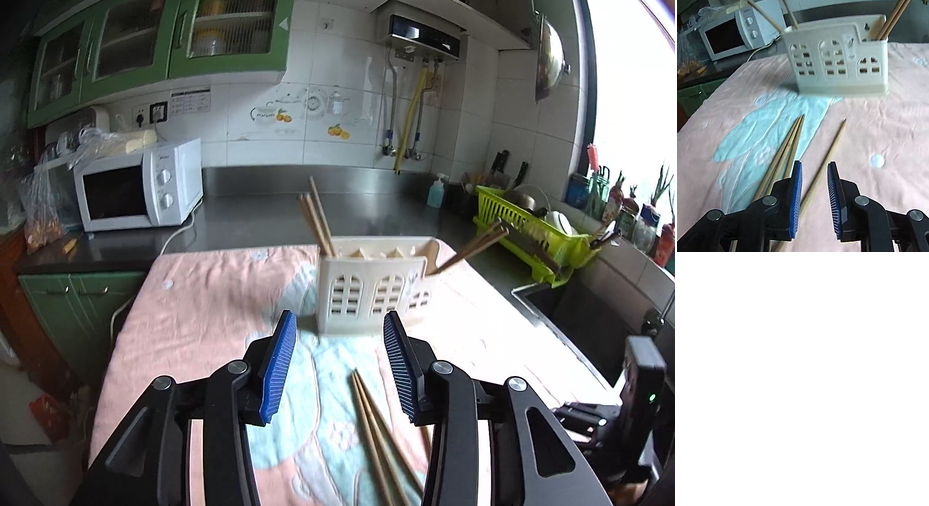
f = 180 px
> The cream utensil holder at pixel (838, 60) is how far from the camera?
approx. 30 cm
> What's the depth to the surface at (679, 104)?
approx. 113 cm
> Distance of the surface at (857, 0) from the lens?
approx. 85 cm
> What distance is the surface at (735, 46) from the camera at?
approx. 89 cm
> What's the range from the camera to the surface at (826, 46)?
approx. 29 cm
> Which is closer to the camera if you compare the surface at (754, 124) and the surface at (765, 213)?
the surface at (765, 213)
> Distance of the surface at (928, 140) from the lens?
approx. 22 cm
> Using depth, how far is the cream utensil holder at pixel (838, 60) from the surface at (754, 124)?
approx. 21 cm
